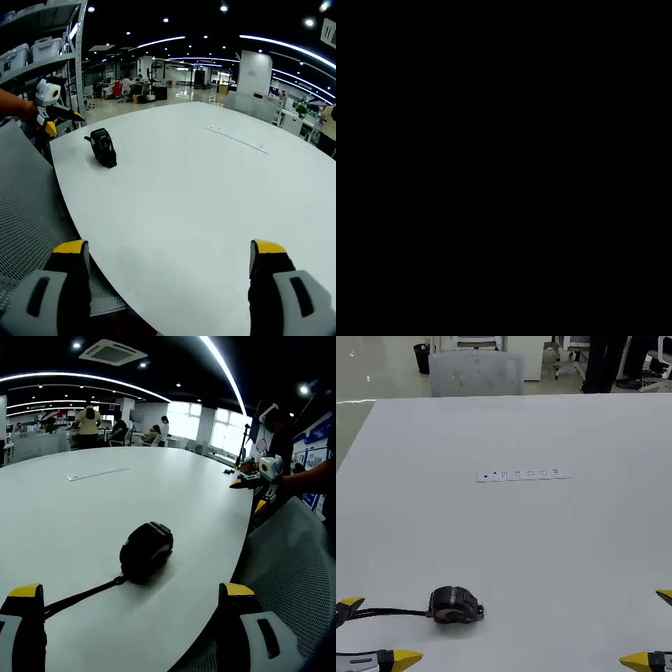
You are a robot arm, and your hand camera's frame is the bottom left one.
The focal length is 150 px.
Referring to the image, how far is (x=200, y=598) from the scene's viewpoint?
0.209m

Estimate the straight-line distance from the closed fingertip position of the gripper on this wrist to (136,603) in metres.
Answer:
0.108

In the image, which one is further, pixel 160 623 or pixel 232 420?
pixel 232 420

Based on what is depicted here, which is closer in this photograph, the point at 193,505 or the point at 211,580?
the point at 211,580

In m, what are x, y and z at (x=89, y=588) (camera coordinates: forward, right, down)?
(0.175, -0.113, 0.130)

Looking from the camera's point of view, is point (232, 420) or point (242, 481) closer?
point (242, 481)

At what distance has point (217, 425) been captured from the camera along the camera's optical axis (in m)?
5.119

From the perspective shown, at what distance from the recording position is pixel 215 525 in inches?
16.28

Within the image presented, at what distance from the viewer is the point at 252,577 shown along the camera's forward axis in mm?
257

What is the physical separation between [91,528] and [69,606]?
179mm

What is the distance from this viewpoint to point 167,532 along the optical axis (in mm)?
212

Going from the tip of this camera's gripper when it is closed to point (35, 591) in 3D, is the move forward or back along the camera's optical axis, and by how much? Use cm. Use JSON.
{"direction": "back", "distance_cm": 5.4}

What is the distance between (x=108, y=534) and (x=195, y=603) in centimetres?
21.8

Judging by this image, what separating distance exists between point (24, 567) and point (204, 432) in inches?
248.64

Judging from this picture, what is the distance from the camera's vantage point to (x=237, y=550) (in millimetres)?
338

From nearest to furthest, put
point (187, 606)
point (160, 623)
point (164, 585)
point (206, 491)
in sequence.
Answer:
point (160, 623) < point (187, 606) < point (164, 585) < point (206, 491)

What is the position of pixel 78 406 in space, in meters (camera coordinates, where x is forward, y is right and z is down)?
(4.786, -3.781, -4.633)

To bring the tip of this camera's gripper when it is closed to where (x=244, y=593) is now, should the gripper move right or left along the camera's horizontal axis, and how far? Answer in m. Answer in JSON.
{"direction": "right", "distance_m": 0.073}

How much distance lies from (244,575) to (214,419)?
6125 mm

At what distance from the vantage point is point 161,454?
118.0 cm

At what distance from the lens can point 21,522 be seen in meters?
0.228

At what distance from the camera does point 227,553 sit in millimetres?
322

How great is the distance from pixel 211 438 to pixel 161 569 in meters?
6.063

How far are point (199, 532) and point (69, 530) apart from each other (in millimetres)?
306

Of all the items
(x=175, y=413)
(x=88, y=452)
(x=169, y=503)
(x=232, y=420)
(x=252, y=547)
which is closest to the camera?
(x=252, y=547)

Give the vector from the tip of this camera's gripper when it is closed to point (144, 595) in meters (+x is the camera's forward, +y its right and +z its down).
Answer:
(0.085, -0.012, 0.074)

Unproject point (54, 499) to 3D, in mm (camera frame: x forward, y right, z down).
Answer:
(341, -325, -19)
